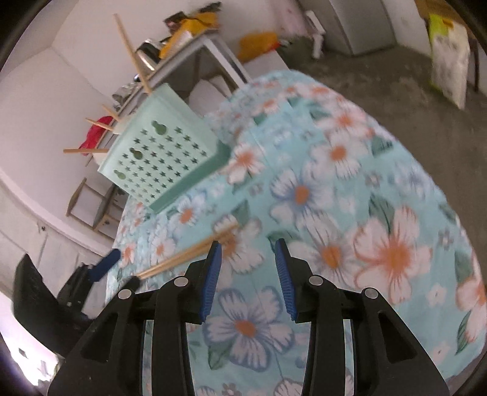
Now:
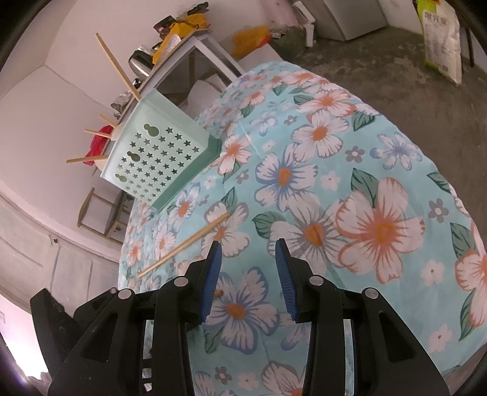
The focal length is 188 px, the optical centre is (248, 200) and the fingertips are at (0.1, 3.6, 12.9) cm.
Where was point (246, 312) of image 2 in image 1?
[258, 331]
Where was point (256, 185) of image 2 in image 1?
[271, 200]
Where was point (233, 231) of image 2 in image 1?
[245, 246]
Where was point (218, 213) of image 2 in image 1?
[228, 225]
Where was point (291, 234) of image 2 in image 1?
[307, 254]
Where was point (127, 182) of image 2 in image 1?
[126, 179]
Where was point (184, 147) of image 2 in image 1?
[191, 149]
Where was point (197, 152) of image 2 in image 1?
[204, 156]
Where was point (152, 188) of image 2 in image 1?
[152, 189]
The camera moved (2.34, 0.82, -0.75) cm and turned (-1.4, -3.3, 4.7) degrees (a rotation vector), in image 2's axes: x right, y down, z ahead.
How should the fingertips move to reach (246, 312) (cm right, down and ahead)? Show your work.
Match in image 1: (258, 331)
Lens distortion: too large to triangulate
Depth by eye: about 12.3 cm
Right of the camera: about -0.2 cm
Down from the camera: about 8.5 cm
From the fingertips = (right, down, depth) - fingertips = (-0.2, 8.5, 12.3) - (0.1, 3.6, 12.9) = (-0.3, 4.9, -0.6) cm
If I closed now, would that point be between the fingertips? no
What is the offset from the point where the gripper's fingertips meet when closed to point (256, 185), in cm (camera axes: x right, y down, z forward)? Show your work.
Match in image 1: (271, 200)
Lens distortion: small
Corrected for the turn = (271, 200) rotated by (1.4, 3.3, -4.7) degrees = (282, 193)
Shift in x = 282 - 256 = 26 px
Pixels from centre = 282 - 248 = 34 px
Depth = (focal length * move right - pixels from centre * move ahead) / shift = (188 * 2.34 - 34 * (-0.75)) / 26 = (439.92 - (-25.5)) / 26 = 465.42 / 26 = 17.9 cm
Right of the camera = (x - centre x) * depth / focal length = (256 - 248) * 17.9 / 188 = 0.8 cm
Down from the camera = (y - centre y) * depth / focal length = (185 - 200) * 17.9 / 188 = -1.4 cm
From the fingertips = (right, down, depth) - fingertips = (0.8, -1.4, 17.9) - (0.1, 3.6, 12.9) = (0.7, -5.0, 5.0) cm
If I closed now, would that point be between the fingertips? no
